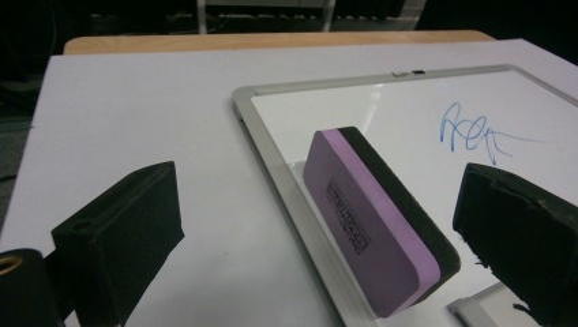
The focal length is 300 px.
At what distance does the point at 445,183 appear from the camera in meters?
0.249

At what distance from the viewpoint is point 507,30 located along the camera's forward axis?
39.72 inches

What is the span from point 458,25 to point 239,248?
144.1 centimetres

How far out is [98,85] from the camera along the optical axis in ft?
0.955

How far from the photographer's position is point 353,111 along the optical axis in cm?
30.5

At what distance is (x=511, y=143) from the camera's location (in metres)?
0.305

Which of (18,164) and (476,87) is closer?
(476,87)

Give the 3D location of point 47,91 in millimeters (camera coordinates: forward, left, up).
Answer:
(276, 227, 68)

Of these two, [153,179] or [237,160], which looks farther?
[237,160]

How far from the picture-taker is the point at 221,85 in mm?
320

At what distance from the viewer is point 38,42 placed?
115.5 centimetres

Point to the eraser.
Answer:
(371,218)

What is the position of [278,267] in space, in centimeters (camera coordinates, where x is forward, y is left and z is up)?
(18.1, 0.6, -6.4)

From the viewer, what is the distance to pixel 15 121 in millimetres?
1135

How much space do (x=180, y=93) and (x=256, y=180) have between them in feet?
0.456

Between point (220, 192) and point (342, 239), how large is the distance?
0.306ft

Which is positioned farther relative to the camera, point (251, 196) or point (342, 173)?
point (251, 196)

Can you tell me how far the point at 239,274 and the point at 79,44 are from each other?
40.1 cm
